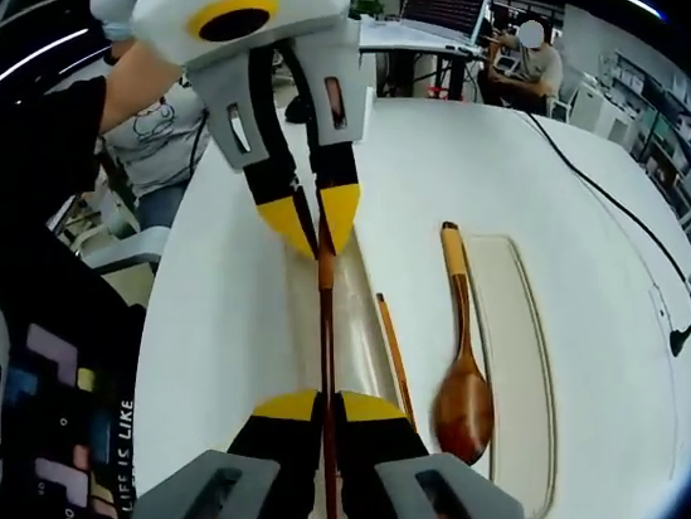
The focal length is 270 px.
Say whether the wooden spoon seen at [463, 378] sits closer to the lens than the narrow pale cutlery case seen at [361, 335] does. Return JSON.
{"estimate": true}
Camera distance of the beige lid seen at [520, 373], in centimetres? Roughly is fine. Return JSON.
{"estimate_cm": 14}
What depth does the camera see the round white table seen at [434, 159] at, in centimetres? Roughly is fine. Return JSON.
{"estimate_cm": 28}
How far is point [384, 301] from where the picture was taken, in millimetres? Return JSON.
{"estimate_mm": 178}
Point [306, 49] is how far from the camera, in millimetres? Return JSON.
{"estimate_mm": 91}
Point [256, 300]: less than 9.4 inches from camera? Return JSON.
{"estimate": true}
